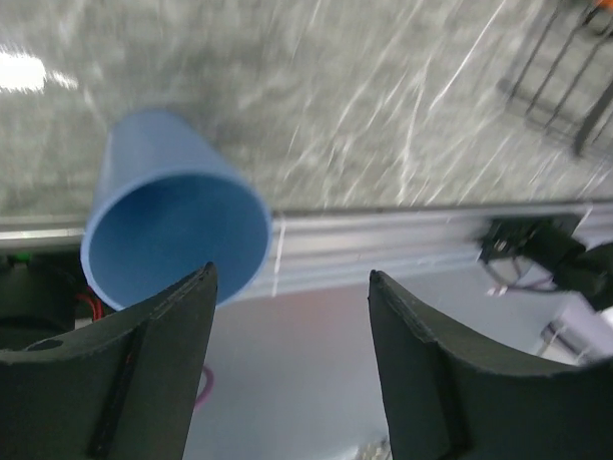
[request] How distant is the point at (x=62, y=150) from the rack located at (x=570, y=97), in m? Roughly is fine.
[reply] 0.52
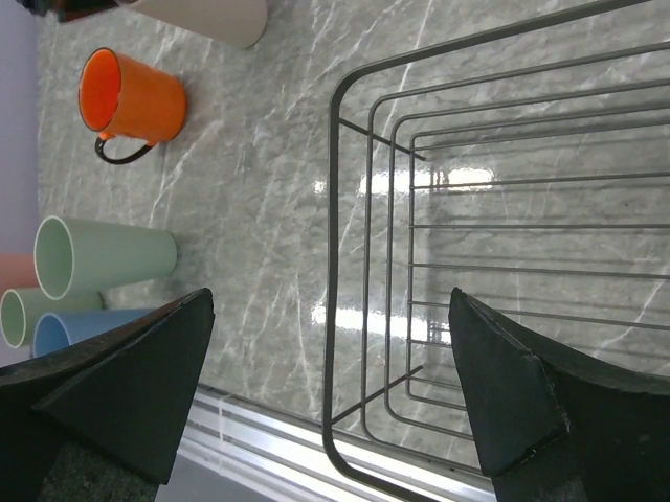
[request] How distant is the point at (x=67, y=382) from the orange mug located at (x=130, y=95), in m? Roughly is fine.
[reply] 0.44
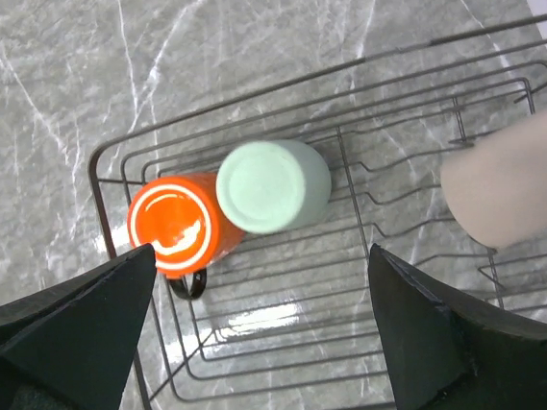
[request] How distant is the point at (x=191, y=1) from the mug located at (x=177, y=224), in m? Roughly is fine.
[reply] 0.26
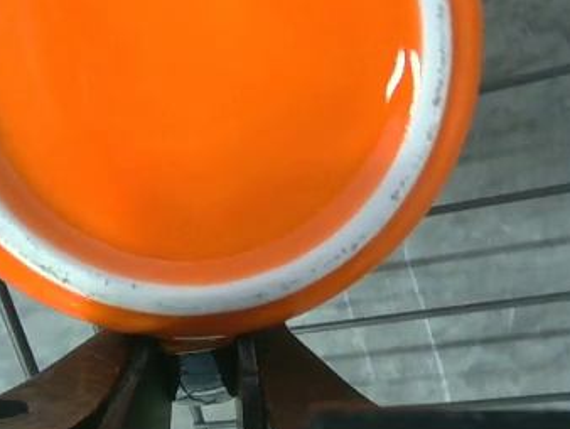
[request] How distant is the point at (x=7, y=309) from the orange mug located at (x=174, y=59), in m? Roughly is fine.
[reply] 0.20
